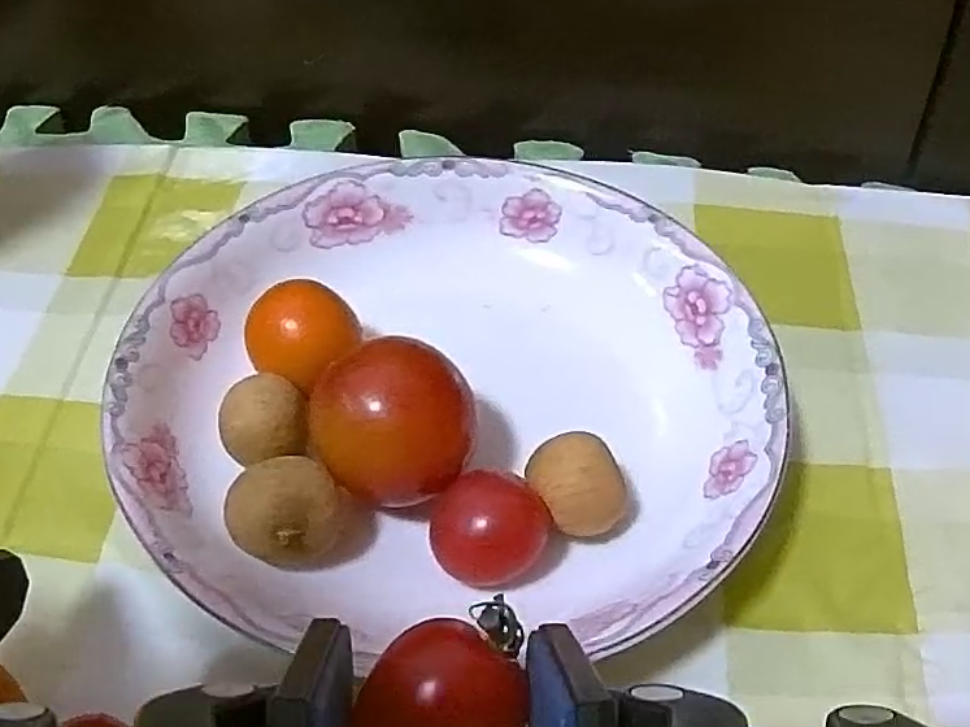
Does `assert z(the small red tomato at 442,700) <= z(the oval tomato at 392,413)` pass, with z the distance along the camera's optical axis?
yes
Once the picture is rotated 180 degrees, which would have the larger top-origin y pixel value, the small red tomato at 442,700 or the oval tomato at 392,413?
the oval tomato
